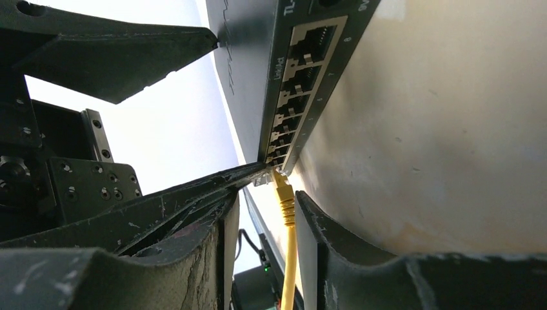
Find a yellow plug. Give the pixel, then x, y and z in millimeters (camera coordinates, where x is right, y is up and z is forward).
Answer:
(280, 181), at (4, -13, 152)

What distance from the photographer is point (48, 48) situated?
0.392 ft

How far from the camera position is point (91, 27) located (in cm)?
12.6

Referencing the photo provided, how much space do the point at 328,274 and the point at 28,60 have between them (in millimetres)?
151

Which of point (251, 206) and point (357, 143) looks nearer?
point (357, 143)

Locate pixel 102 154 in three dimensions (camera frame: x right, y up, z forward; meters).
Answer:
(-0.100, 0.001, 0.160)

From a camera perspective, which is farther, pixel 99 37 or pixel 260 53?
pixel 99 37

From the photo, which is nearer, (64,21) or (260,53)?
(260,53)

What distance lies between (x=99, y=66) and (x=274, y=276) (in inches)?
14.39

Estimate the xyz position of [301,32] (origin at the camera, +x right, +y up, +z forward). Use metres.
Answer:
(0.007, 0.030, 0.068)

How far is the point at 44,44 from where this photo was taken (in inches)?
4.67

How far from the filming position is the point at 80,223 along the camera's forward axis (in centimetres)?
9.8

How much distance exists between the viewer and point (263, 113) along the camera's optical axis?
0.334 feet

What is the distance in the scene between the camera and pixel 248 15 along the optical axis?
0.086 m

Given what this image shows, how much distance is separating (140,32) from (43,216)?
94mm

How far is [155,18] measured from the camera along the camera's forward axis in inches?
22.73

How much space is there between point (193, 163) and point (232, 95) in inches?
21.24

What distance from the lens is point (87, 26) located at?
0.125 m
